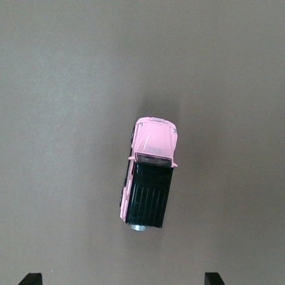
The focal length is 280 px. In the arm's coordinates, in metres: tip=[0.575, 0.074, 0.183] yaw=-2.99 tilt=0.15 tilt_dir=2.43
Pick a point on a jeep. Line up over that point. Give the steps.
Jeep: pixel (149, 174)
Spot straight below the gripper: (118, 194)
Error right in the picture ≈ 0.033 m
Error up in the picture ≈ 0.032 m
Picture right, in the arm's axes = (cos(yaw), sin(yaw)) = (cos(-2.99), sin(-2.99)) = (-0.989, -0.151)
Picture up, in the arm's axes = (-sin(yaw), cos(yaw)) = (0.151, -0.989)
Move = error right × picture right + error up × picture up = 0.033 × (-0.989, -0.151) + 0.032 × (0.151, -0.989) = (-0.028, -0.037) m
Goal = tip + move = (0.575, 0.074) + (-0.028, -0.037) = (0.547, 0.037) m
Length of the move = √((-0.028)² + (-0.037)²) = 0.046 m
Lined up before moving (within 0.02 m)? 0.046 ≥ 0.02, so no
